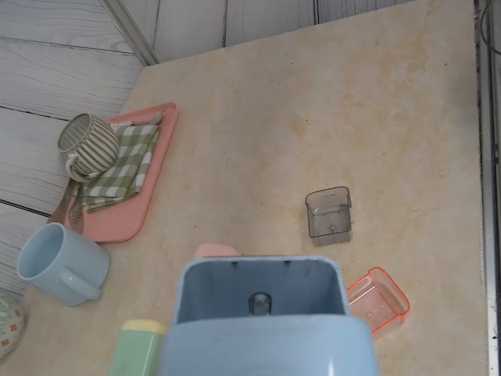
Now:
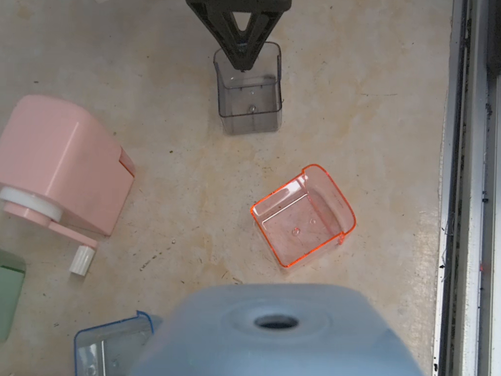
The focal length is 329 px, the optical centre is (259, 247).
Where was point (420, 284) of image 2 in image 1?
[472, 352]
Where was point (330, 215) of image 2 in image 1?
[394, 301]
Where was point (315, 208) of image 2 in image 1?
[382, 296]
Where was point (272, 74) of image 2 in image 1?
[345, 203]
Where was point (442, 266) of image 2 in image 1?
[495, 337]
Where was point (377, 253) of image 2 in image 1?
[434, 328]
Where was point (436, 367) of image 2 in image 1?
out of view
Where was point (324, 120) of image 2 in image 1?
[384, 232]
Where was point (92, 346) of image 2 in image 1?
out of view
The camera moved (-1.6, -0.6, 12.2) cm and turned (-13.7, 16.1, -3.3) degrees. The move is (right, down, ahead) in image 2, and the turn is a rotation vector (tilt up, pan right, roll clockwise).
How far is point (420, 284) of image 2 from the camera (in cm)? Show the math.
Match in image 1: (472, 352)
Lens distortion: small, but non-square pixels can throw off triangulation
Depth by eye ≈ 23.5 cm
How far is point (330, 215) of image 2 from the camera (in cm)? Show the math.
Match in image 1: (394, 301)
Lens distortion: small
With the camera's turn undone = (394, 301) rotated by (13.7, -16.1, 3.3) degrees = (293, 225)
Parallax in x = 293 - 330 = -37 px
Pixels from centre = 293 - 259 = 34 px
Depth = (focal length × move right - pixels from centre × move ahead) / parallax = (329 × (-1.6) - 34 × 12.2) / (-37) = (-526.4 - 414.8) / (-37) = -941.2 / (-37) = 25.4 cm
